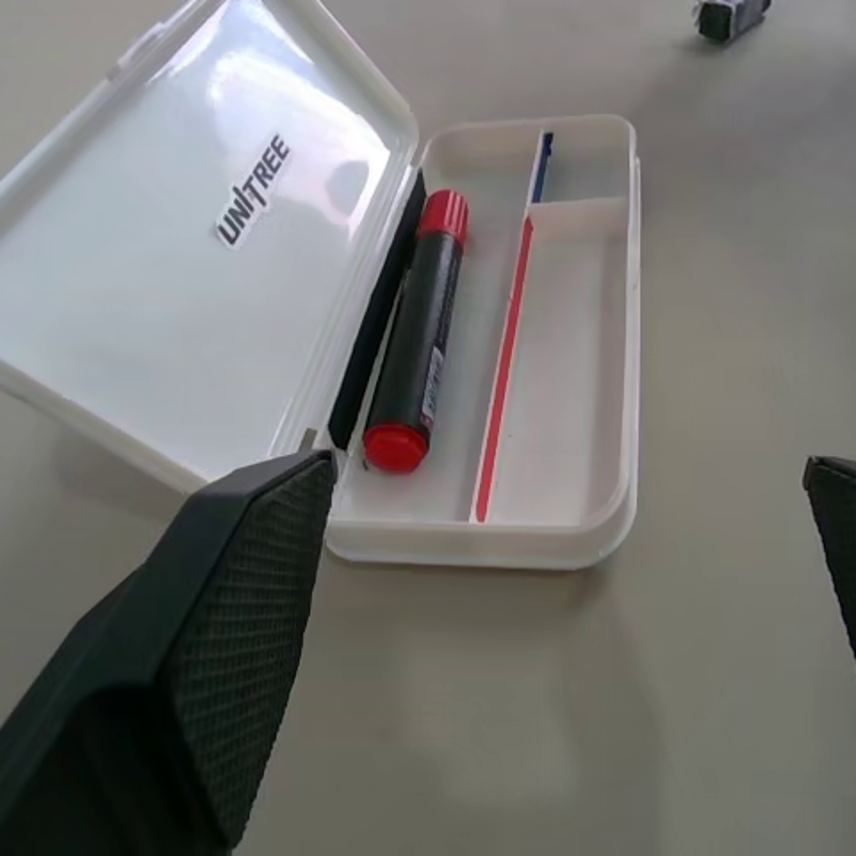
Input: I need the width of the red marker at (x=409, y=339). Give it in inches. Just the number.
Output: 0.7
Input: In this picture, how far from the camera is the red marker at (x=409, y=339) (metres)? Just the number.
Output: 0.225
